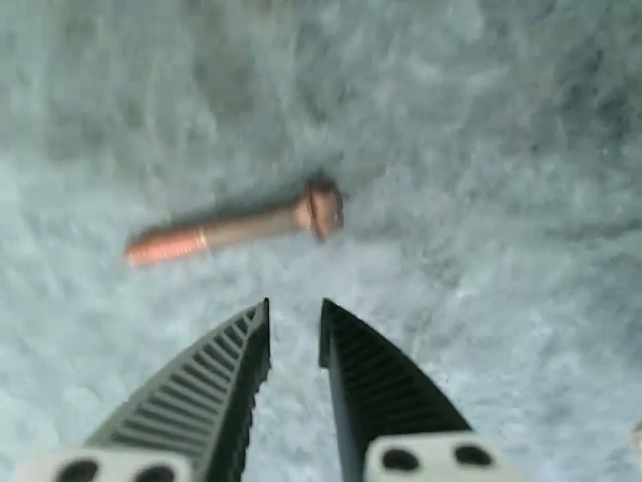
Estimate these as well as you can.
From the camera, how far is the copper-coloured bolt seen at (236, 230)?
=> 6.0 inches.
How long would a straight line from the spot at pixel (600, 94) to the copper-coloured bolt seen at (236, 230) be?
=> 4.7 inches.
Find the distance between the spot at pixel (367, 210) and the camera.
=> 5.9 inches.
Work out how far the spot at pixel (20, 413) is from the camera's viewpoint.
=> 7.4 inches.
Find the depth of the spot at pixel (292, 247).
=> 6.1 inches.
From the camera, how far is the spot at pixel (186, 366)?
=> 3.8 inches.
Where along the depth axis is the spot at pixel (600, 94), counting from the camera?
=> 5.3 inches.
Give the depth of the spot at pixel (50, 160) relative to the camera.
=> 5.7 inches.
